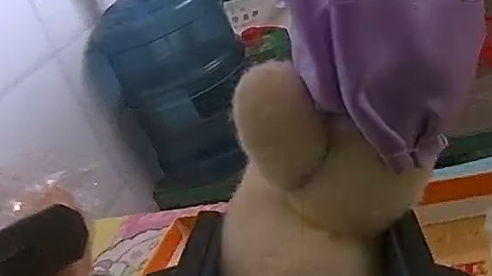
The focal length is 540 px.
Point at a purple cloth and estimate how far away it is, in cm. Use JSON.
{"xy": [390, 20], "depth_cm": 9.1}
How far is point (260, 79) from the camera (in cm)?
10.6
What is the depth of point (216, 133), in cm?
105.6
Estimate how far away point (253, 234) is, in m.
0.105
